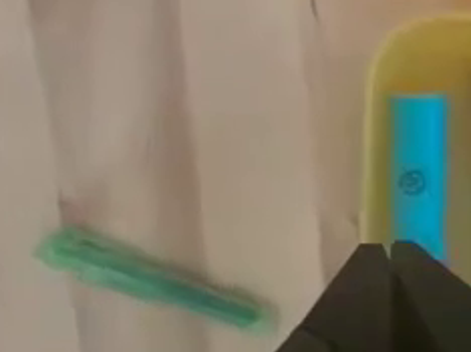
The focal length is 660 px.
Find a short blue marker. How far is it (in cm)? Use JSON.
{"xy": [417, 107], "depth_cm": 21.4}
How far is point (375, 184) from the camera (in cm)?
23.2
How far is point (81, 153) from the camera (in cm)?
23.3
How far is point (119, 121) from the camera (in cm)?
23.1
